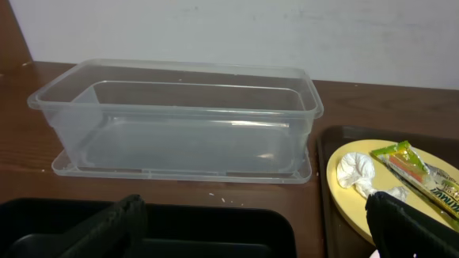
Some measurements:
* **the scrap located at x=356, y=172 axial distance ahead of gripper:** 18cm
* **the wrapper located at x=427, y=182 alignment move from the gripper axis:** 22cm to the right, then 15cm down
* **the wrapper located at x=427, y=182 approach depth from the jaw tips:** 18cm
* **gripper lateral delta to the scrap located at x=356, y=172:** 12cm to the right
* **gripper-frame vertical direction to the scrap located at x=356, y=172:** down
